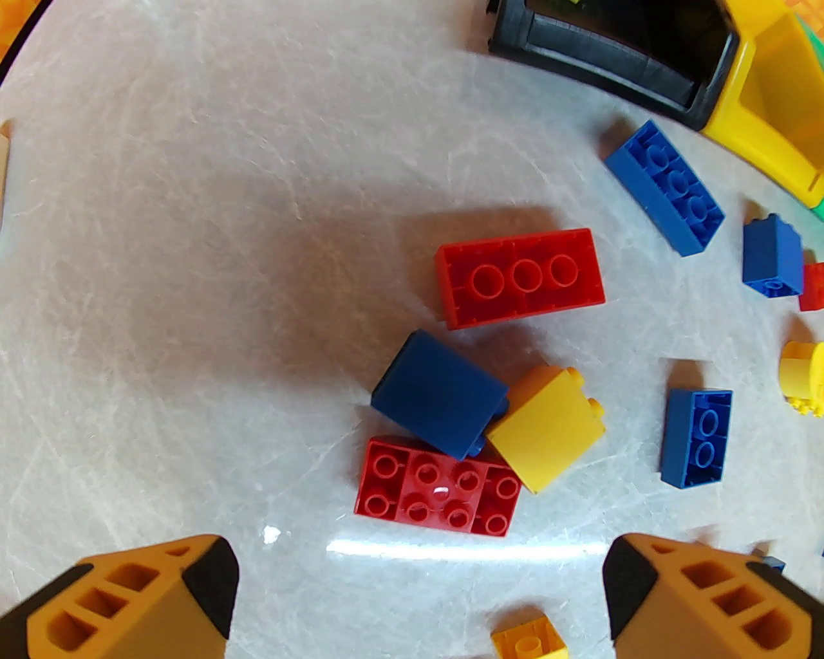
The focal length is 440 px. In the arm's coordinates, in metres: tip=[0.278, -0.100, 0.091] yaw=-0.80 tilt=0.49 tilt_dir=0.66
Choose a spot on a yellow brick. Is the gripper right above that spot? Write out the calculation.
Yellow brick: at (550, 424)
Where the gripper would land: (376, 466)
Gap right in the image ≈ 0.063 m
Gap up in the image ≈ 0.016 m
Image right, in the arm's axes = (cos(yaw), sin(yaw)) = (cos(-0.80), sin(-0.80)) = (0.697, -0.717)
Image up, in the arm's axes = (-sin(yaw), cos(yaw)) = (0.717, 0.697)
Move = gap right * image right + gap up * image up = 0.063 * (0.697, -0.717) + 0.016 * (0.717, 0.697) = (0.055, -0.034) m
New position = tip + move = (0.278, -0.100) + (0.055, -0.034) = (0.333, -0.134) m
Length of the move = sqrt(0.055^2 + (-0.034)^2) = 0.065 m
Lined up (within 0.02 m)? 0.065 >= 0.02, so no
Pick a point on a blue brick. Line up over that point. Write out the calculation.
Blue brick: at (647, 163)
Where the gripper would land: (376, 466)
Gap right in the image ≈ 0.125 m
Gap up in the image ≈ 0.133 m
Image right, in the arm's axes = (cos(yaw), sin(yaw)) = (cos(-0.80), sin(-0.80)) = (0.697, -0.717)
Image up, in the arm's axes = (-sin(yaw), cos(yaw)) = (0.717, 0.697)
Move = gap right * image right + gap up * image up = 0.125 * (0.697, -0.717) + 0.133 * (0.717, 0.697) = (0.182, 0.003) m
New position = tip + move = (0.278, -0.100) + (0.182, 0.003) = (0.460, -0.097) m
Length of the move = sqrt(0.182^2 + 0.003^2) = 0.182 m
Lined up to begin with (within 0.02 m)? 0.182 >= 0.02, so no
